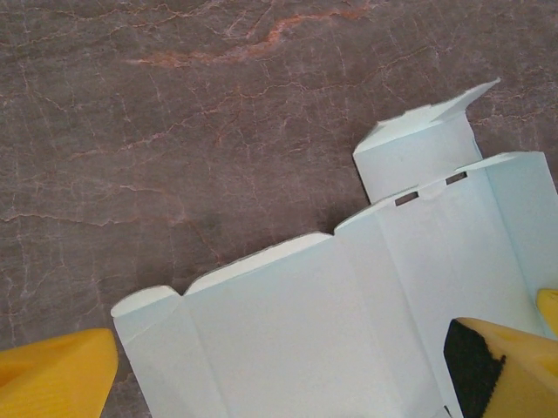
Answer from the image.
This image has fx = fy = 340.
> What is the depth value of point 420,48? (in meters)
0.260 m
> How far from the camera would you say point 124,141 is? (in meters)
0.208 m
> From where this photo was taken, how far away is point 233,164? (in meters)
0.222 m
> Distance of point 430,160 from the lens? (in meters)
0.254 m
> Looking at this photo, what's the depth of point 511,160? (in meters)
0.248 m
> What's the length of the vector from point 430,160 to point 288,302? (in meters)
0.148 m
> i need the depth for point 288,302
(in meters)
0.222 m
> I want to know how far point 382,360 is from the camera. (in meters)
0.233 m
